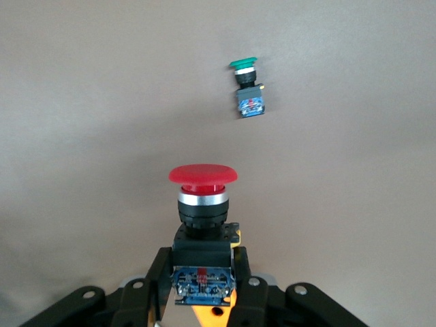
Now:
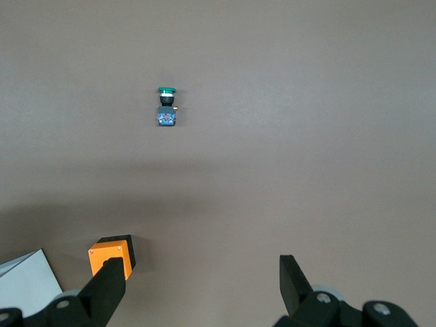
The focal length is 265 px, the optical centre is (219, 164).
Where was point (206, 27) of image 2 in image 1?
out of view
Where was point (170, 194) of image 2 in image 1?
[274, 205]
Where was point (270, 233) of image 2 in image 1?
[424, 229]
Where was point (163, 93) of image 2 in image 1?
[239, 70]
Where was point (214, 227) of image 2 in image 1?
[341, 236]
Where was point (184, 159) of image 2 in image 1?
[286, 155]
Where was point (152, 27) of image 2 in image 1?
out of view
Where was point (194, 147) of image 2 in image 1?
[297, 136]
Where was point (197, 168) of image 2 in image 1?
[305, 164]
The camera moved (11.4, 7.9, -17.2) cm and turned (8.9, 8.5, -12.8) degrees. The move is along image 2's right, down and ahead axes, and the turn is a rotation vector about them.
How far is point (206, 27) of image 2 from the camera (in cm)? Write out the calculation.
Match in image 1: out of view, so can't triangulate
Depth: about 55.2 cm
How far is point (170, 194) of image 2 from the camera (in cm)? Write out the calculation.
Match in image 1: (274, 205)
Lens distortion: small
With the camera's turn undone = (274, 205) rotated by (-8.9, -8.5, 12.8) degrees = (220, 254)
Parallax in y = 254 - 194 = 60 px
Pixels from centre = 254 - 164 = 90 px
Depth = (focal length * move down - pixels from centre * move ahead) / parallax = (265 * 7.9 - 90 * (-17.2)) / 60 = (2093.5 - (-1548)) / 60 = 3641.5 / 60 = 60.7 cm
